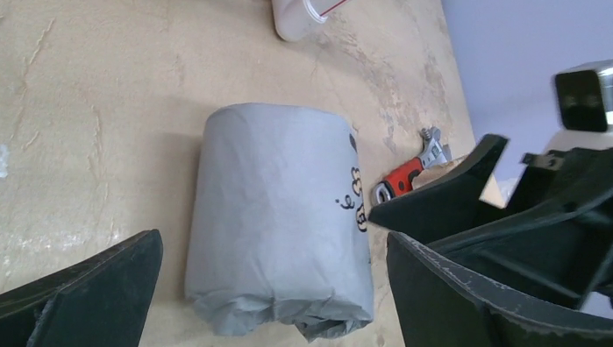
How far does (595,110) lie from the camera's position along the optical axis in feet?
0.79

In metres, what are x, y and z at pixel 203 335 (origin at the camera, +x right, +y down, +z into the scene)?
(-0.068, 0.107, 0.246)

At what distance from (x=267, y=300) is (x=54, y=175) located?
0.14 m

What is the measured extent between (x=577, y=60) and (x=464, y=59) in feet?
0.70

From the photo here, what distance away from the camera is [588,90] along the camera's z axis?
240 millimetres

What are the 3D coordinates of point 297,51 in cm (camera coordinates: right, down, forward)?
(-1.0, -12.9, 40.0)

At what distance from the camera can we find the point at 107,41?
245 mm

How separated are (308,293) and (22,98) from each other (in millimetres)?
188

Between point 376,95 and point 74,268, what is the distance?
45.6 cm

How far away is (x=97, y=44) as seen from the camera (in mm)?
239

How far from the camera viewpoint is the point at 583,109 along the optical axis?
24.7cm

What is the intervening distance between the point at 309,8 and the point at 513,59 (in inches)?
24.93

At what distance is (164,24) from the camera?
0.28 m

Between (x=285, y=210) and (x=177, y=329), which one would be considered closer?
(x=285, y=210)

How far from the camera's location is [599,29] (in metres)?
0.70

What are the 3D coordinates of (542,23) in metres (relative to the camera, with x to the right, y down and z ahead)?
(0.471, -0.300, 0.769)

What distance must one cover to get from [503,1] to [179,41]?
0.79m

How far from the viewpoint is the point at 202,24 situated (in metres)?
0.31

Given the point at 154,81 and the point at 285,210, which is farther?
the point at 154,81

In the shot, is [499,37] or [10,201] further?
[499,37]

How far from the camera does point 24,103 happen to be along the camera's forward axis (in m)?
0.20

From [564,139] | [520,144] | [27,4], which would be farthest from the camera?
[520,144]

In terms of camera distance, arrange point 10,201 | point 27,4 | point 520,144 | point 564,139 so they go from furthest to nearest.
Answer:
point 520,144, point 564,139, point 27,4, point 10,201
